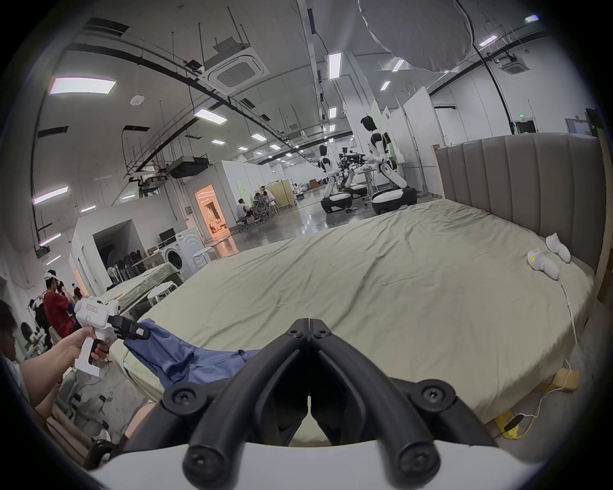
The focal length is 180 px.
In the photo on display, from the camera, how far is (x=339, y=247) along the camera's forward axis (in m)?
0.842

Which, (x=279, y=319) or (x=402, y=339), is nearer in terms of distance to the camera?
(x=402, y=339)

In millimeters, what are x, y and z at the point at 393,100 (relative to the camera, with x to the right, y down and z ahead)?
(4796, -8004, 7169)

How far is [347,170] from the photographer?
16.614ft

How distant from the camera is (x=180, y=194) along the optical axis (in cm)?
691.2

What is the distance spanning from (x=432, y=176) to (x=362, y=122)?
155.5 cm

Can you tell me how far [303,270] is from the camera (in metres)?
0.732

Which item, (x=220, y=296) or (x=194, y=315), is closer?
(x=194, y=315)

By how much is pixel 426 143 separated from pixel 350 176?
2.843 m

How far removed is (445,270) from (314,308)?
391 mm

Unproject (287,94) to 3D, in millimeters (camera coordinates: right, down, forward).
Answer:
(-805, -6314, 5886)

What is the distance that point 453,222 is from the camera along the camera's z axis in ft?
2.121

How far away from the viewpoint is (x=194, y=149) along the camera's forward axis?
697.8cm

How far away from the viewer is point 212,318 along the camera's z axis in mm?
572

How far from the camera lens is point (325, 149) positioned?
3.866m

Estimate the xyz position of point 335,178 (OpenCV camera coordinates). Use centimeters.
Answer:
(66.9, -154.5, 402.3)

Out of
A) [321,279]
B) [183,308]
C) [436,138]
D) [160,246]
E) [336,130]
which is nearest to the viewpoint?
[321,279]

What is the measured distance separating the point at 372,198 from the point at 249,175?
280.06 inches

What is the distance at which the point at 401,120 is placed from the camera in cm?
274.3

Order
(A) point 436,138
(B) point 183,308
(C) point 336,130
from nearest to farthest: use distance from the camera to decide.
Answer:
(B) point 183,308 < (A) point 436,138 < (C) point 336,130

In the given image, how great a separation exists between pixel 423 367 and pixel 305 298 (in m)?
0.381

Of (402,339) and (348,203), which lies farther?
(348,203)

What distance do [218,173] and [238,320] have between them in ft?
26.486
